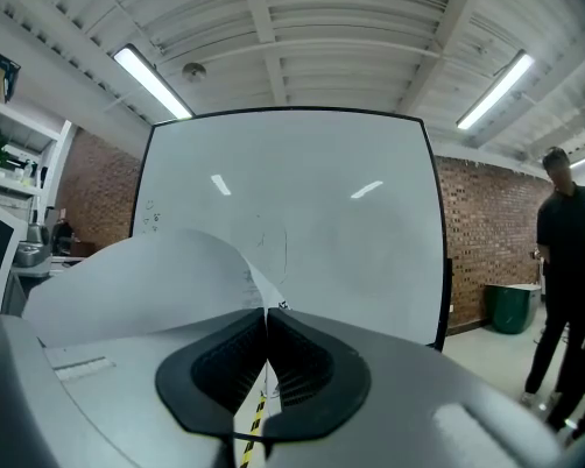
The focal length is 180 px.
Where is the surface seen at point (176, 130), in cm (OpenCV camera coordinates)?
(-46.9, -43.0, 56.2)

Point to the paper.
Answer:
(143, 283)

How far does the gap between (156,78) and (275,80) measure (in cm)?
111.8

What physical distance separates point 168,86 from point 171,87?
4.2 cm

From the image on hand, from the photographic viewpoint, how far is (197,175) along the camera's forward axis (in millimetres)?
545

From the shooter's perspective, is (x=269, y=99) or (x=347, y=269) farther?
(x=269, y=99)

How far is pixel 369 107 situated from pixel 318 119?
199.0cm

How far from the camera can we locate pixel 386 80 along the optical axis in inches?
56.76

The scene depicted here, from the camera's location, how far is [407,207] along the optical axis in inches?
21.94

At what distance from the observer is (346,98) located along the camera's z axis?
5.781 ft

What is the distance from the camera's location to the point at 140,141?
2.035 meters

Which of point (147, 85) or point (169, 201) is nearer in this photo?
point (169, 201)

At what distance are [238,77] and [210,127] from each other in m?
1.437

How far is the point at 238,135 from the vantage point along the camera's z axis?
56.4cm

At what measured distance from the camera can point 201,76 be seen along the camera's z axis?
39.42 inches

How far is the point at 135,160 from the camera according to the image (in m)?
2.292

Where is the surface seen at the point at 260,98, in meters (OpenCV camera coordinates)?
(-0.330, -1.587, 1.705)

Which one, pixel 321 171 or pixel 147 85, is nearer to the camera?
pixel 321 171
